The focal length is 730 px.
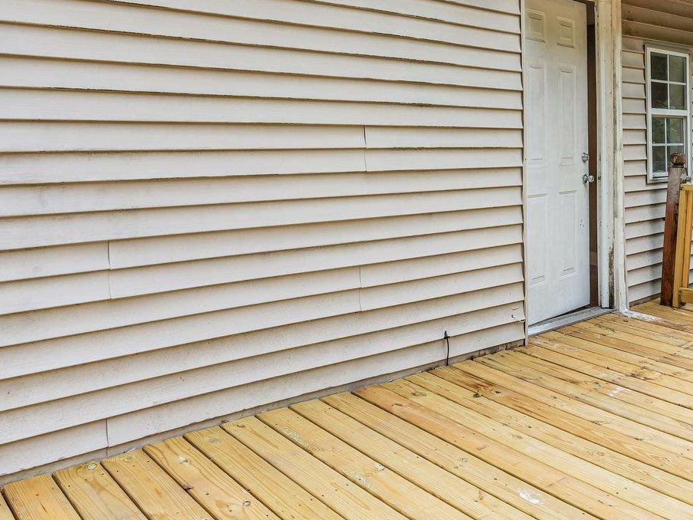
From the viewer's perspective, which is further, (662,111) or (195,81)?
(662,111)

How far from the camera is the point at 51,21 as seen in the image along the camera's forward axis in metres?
2.52

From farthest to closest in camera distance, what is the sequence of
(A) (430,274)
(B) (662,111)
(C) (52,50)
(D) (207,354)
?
(B) (662,111) → (A) (430,274) → (D) (207,354) → (C) (52,50)

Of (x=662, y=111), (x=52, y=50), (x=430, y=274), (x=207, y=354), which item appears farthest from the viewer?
(x=662, y=111)

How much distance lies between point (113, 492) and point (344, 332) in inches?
45.5

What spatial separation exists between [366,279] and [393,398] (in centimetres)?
54

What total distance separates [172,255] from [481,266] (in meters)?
1.66

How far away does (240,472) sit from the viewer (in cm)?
267

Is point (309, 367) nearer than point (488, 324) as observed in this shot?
Yes

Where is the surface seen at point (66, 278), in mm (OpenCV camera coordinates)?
(-932, 43, 2686)

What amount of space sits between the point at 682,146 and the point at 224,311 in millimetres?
3680

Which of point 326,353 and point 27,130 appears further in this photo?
point 326,353

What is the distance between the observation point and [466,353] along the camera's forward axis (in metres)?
3.83

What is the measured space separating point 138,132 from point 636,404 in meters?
2.29

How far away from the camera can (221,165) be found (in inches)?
116

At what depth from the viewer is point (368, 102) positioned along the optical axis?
330cm

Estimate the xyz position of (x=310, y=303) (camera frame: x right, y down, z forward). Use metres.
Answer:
(-0.14, 0.17, 3.26)

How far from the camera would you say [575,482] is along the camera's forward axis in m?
2.45

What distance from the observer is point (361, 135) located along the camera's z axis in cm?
330

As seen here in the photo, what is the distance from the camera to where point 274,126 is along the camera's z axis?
3053mm

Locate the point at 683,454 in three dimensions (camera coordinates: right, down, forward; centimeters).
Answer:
(122, 70, 261)

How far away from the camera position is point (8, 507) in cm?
253

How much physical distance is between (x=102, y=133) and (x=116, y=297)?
585mm
